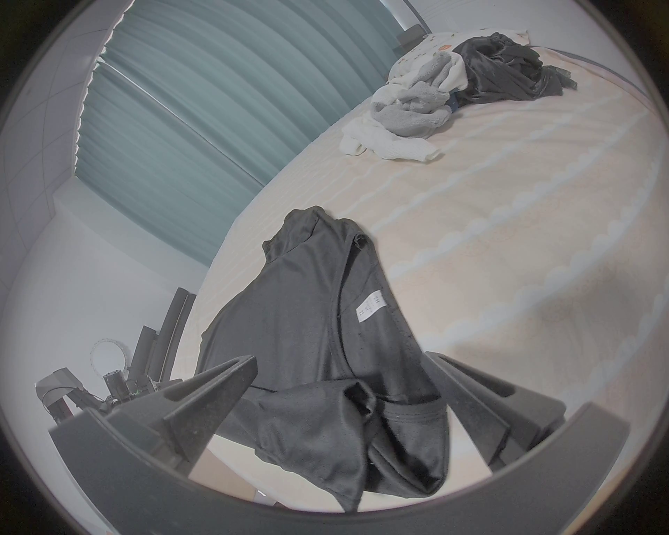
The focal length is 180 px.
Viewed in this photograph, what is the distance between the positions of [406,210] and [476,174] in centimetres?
9.7

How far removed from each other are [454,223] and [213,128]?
179.3 cm

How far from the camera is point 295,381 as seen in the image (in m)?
0.185

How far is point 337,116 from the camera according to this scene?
3.711ft

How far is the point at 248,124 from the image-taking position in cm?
110.1

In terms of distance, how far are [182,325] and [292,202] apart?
224.6cm

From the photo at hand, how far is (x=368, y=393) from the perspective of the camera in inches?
4.47

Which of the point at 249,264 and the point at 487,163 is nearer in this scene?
the point at 487,163

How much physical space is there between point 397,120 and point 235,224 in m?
1.360

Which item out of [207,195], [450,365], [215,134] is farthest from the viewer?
[207,195]

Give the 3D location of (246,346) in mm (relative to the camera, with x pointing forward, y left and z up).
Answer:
(290, 157, -143)

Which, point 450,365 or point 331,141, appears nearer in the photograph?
point 450,365

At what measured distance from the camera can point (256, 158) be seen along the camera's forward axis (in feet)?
4.334

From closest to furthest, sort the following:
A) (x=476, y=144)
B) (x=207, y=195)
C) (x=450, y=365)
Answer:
1. (x=450, y=365)
2. (x=476, y=144)
3. (x=207, y=195)

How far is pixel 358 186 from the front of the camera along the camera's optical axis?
12.27 inches

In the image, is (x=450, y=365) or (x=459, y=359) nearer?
(x=450, y=365)

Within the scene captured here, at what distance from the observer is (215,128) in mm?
1067

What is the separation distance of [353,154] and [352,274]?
1.124 feet

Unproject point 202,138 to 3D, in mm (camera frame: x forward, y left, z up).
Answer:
(1104, 1104, 1088)

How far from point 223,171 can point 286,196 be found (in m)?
1.278

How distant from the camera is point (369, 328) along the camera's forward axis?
163 millimetres

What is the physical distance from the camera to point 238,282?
49.6 centimetres

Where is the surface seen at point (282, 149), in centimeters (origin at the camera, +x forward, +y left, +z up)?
(129.2, 42.0, 97.2)
